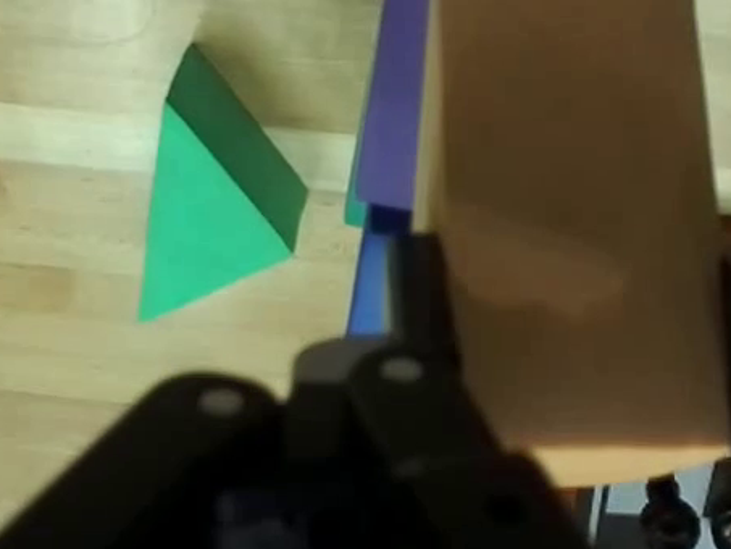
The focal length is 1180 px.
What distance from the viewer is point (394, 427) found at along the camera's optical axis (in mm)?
116

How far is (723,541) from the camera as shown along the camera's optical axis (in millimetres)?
497

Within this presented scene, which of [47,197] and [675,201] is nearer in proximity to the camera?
[675,201]

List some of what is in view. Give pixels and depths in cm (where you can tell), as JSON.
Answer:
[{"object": "orange triangular block", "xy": [568, 136], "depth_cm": 16.0}, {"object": "blue block", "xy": [370, 284]}]

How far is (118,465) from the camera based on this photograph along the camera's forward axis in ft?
0.356

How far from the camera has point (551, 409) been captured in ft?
0.494

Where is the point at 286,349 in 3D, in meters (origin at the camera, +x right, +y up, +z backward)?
(-0.033, -0.031, -0.496)

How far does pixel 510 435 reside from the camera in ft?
0.492

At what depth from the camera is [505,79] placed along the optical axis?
6.35 inches

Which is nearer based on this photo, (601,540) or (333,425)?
(333,425)

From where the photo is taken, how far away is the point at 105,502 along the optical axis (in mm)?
103

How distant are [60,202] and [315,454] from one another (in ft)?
1.169

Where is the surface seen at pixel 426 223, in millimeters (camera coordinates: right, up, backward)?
(9, 7, -167)

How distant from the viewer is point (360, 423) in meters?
0.118

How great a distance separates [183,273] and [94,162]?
0.060 metres

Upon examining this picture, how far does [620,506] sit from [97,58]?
0.921ft

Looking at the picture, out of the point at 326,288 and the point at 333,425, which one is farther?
the point at 326,288

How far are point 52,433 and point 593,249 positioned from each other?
436 millimetres
